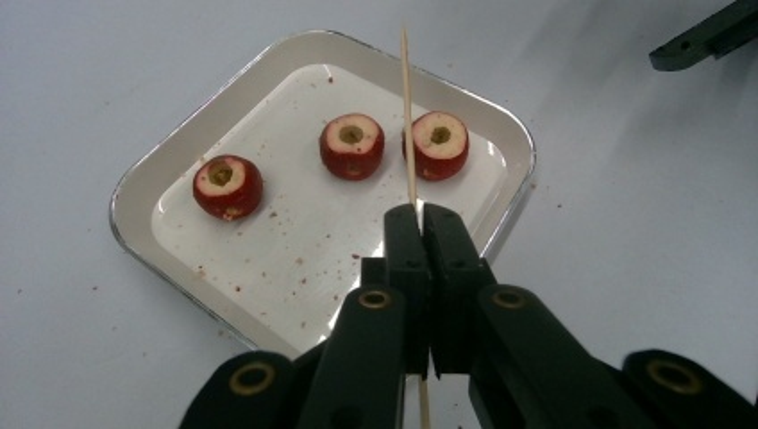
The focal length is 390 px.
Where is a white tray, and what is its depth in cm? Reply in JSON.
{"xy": [267, 269], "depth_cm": 16.8}
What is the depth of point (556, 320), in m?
0.063
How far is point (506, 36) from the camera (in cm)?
23.9
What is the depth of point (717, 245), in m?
0.173
